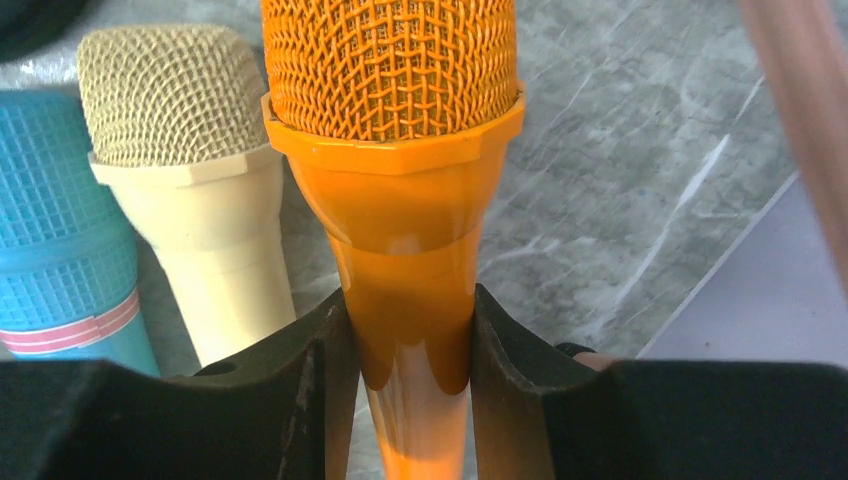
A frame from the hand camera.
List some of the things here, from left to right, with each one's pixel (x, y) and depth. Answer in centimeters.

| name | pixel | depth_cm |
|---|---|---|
| blue plastic cup | [68, 252] | 11.6 |
| beige microphone | [173, 113] | 10.0 |

